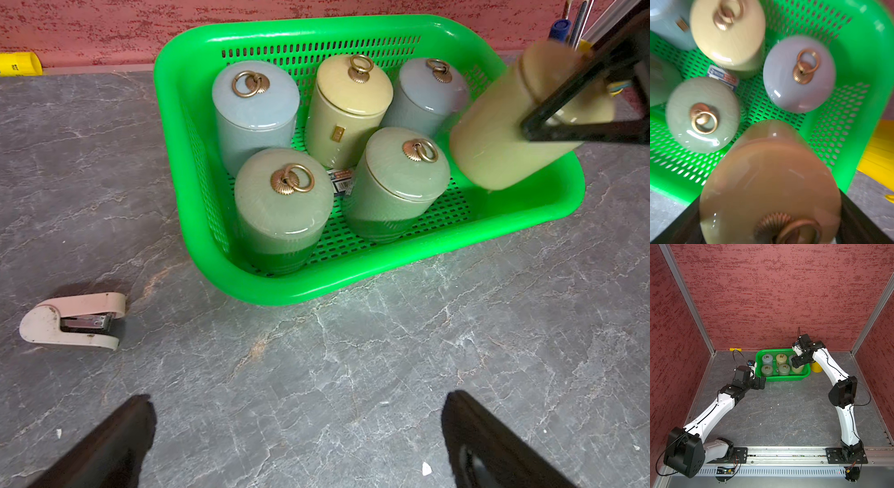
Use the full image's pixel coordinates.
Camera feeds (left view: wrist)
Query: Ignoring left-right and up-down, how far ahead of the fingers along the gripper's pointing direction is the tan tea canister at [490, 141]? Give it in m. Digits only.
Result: 0.195
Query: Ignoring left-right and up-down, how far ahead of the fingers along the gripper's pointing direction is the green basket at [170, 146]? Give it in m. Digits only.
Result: 0.171
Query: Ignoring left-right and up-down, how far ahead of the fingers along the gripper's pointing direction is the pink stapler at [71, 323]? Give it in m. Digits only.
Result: 0.121
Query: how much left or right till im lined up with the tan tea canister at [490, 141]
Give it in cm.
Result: 16.0 right
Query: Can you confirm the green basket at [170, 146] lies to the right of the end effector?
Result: No
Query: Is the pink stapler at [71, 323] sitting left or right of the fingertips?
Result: left
